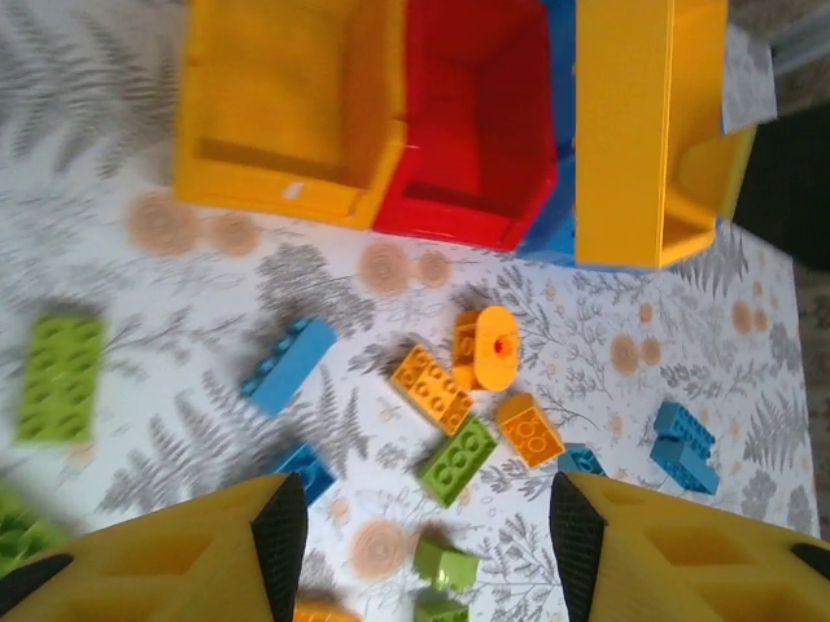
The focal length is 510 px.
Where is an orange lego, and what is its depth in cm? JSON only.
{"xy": [419, 379], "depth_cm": 35.1}
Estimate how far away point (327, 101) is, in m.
0.360
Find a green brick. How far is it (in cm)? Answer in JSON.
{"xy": [68, 344], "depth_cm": 25.4}
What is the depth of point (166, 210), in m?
0.302
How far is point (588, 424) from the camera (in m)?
0.450
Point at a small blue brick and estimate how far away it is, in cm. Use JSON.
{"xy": [301, 459], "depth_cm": 30.5}
